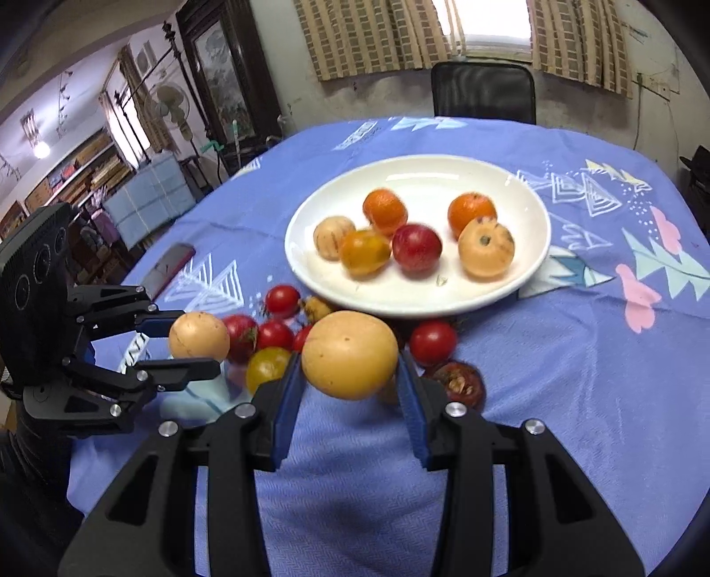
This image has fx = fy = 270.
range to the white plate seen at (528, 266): 16.8 cm
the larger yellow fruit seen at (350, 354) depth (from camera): 10.2 cm
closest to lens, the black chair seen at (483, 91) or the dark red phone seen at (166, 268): The dark red phone
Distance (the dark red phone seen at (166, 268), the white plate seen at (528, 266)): 45.7 cm
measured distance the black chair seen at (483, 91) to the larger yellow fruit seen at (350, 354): 115.1 cm
